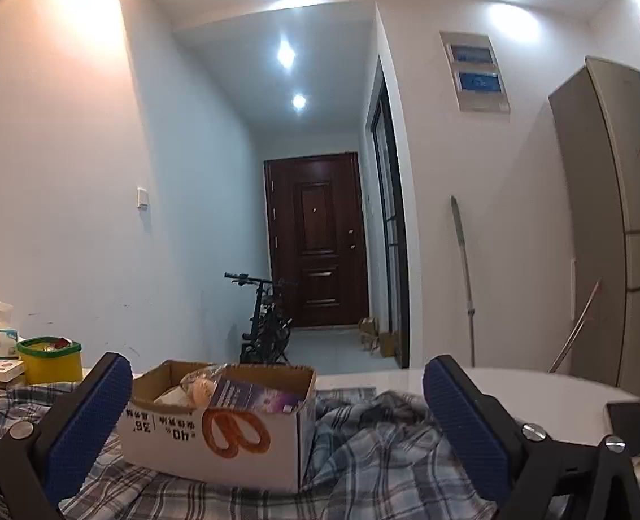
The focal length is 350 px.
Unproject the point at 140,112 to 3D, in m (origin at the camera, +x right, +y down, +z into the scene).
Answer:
(-0.845, -0.720, 1.400)

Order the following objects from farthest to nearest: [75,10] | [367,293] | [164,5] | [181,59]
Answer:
[367,293] → [181,59] → [164,5] → [75,10]

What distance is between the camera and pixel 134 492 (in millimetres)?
249

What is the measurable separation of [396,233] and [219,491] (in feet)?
8.58

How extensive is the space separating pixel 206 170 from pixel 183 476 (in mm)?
2299

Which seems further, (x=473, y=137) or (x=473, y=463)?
(x=473, y=137)

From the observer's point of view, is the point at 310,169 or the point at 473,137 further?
the point at 310,169

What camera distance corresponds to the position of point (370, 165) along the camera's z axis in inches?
142.23

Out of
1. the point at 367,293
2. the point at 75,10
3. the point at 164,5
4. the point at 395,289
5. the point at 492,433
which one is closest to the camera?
the point at 492,433

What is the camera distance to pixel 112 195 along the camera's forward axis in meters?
1.20

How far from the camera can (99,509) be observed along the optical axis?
204 millimetres

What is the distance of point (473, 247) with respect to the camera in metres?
1.60

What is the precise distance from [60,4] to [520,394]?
1683 mm

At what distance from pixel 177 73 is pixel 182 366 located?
200.8 centimetres

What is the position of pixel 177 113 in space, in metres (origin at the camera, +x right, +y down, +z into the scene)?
(-0.836, -0.887, 1.833)

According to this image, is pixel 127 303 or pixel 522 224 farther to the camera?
pixel 522 224

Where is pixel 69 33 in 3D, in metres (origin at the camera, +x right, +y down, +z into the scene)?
(-0.880, -0.840, 0.811)

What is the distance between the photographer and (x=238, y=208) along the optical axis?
3.11m

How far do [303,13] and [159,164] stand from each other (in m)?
1.25

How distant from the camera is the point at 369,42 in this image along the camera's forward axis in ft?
6.93

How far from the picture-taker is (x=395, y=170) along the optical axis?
8.579ft

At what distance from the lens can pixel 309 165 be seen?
170.48 inches

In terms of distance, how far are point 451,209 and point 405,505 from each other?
5.053 ft
